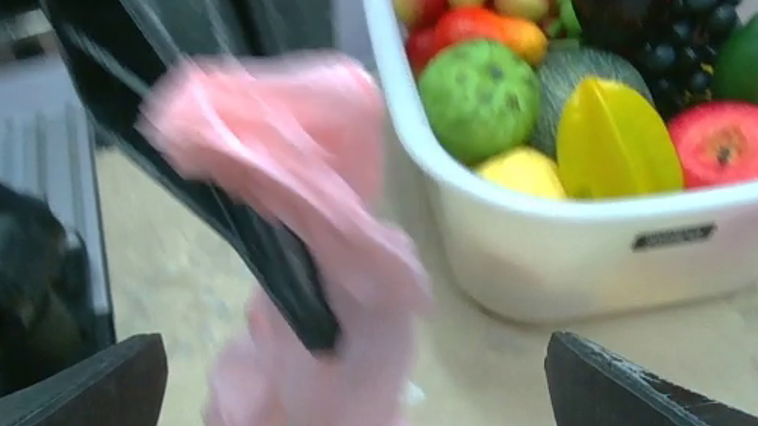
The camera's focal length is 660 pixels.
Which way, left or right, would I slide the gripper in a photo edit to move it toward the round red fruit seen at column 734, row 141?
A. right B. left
A
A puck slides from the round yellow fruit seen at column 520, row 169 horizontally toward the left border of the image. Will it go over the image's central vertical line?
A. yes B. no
A
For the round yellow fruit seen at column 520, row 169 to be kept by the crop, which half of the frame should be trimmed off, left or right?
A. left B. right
A
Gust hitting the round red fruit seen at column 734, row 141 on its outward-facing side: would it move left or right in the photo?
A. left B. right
A
